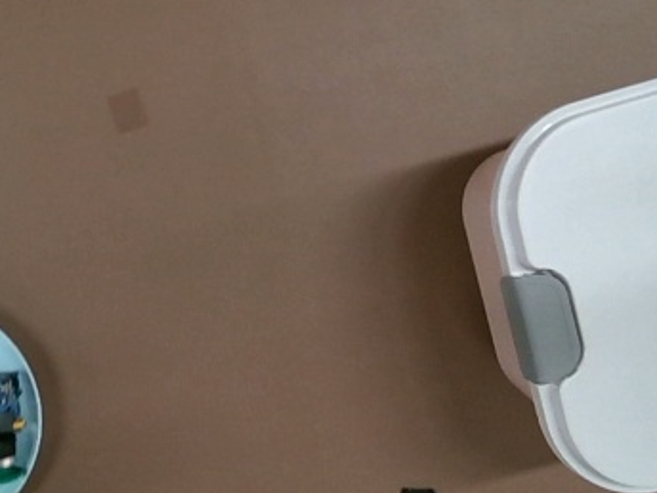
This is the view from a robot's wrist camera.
**Question:** Distance of point (134, 157) from the lens? Round it. Spell it out.
**Answer:** Fifty-five centimetres.

**Question:** I'd like the distance from the camera to point (6, 119). Round it. Spell it out.
**Answer:** Fifty-three centimetres.

**Question:** What's the 3D distance point (562, 471) to point (445, 188)? Round it. Spell it out.
**Answer:** Twenty-five centimetres.

**Question:** does point (514, 100) exceed 110 centimetres in distance from the camera
Write 1 for yes and 0 for no.
**Answer:** 0

